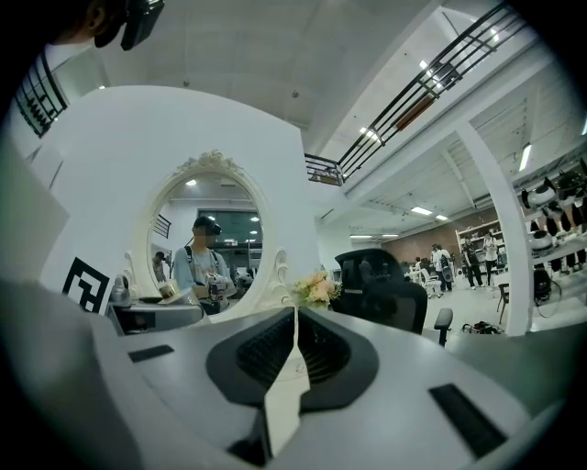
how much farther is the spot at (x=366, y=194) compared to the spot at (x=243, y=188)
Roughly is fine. 1.7 m.
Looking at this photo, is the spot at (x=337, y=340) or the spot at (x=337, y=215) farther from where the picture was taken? The spot at (x=337, y=215).
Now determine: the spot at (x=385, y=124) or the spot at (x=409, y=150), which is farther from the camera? The spot at (x=385, y=124).
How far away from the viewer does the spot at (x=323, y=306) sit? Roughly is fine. 0.5 m.
